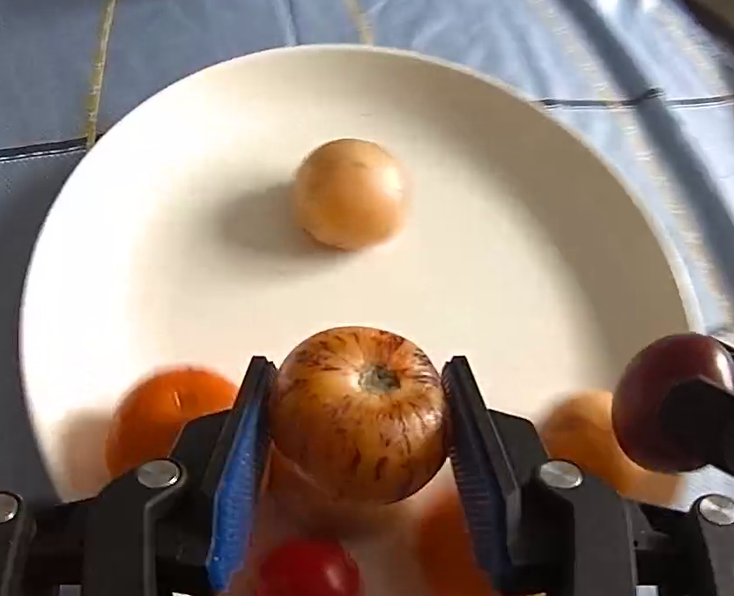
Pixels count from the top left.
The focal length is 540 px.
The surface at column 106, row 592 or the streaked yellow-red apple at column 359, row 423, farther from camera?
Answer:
The streaked yellow-red apple at column 359, row 423
